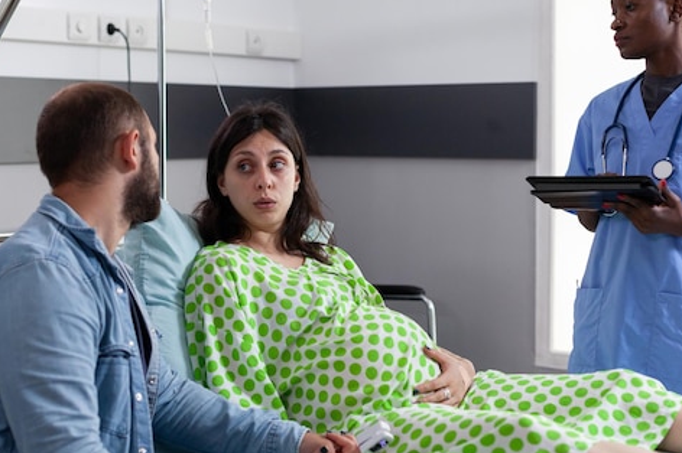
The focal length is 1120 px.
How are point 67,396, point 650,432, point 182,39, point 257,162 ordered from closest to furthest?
point 67,396, point 650,432, point 257,162, point 182,39

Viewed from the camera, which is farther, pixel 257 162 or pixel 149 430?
pixel 257 162

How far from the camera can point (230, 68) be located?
3.96m

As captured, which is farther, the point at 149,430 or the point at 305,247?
the point at 305,247

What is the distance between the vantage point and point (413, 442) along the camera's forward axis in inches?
79.2

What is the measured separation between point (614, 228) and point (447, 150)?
52.6 inches

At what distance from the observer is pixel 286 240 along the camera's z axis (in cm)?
256

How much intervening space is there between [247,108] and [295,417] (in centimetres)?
74

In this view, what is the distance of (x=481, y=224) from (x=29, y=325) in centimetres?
242

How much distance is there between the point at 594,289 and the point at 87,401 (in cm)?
140

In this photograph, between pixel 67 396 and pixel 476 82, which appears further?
pixel 476 82

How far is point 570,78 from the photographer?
3.64 m

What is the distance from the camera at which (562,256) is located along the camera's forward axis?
3694 millimetres

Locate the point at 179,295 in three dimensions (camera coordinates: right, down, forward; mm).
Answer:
(-340, 145, 2364)

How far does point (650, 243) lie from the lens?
8.23 feet

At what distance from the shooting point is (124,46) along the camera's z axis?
353 cm

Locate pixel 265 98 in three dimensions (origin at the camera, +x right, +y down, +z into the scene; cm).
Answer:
(-28, -47, 410)

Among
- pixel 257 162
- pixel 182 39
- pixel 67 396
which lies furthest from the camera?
pixel 182 39

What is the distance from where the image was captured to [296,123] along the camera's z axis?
13.9 feet

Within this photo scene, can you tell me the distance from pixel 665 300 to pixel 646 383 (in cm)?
39

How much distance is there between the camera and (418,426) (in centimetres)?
204

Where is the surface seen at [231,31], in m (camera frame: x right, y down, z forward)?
(-0.38, -0.69, 3.90)

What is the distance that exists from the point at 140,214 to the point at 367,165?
2344mm
